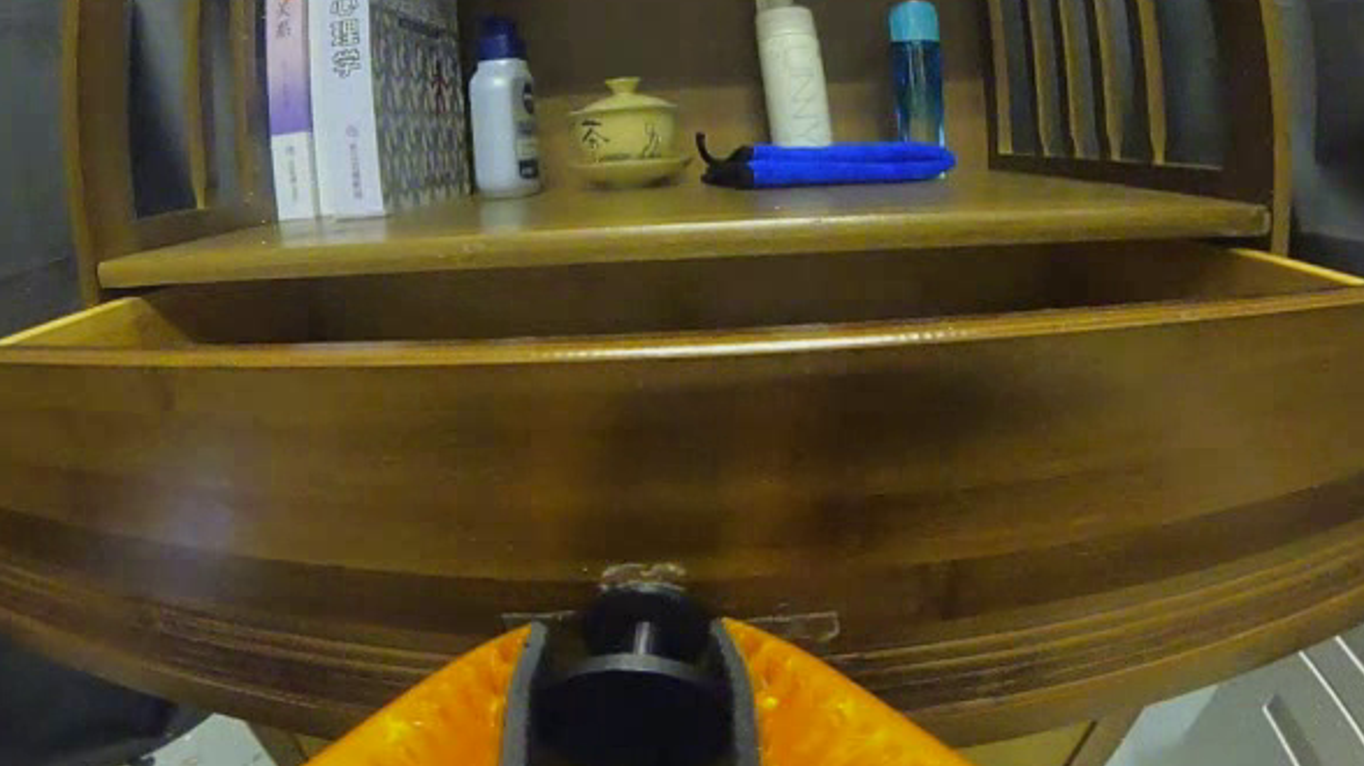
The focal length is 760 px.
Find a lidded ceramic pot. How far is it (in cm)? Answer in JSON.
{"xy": [627, 135], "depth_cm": 49.5}
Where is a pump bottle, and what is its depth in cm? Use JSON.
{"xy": [792, 52], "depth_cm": 51.1}
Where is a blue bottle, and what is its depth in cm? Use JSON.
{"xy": [917, 70], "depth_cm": 49.4}
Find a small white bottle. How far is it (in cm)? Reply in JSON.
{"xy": [504, 117], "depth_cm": 48.3}
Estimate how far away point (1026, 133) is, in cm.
52.3
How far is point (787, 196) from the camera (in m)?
0.400
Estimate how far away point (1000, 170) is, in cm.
56.7
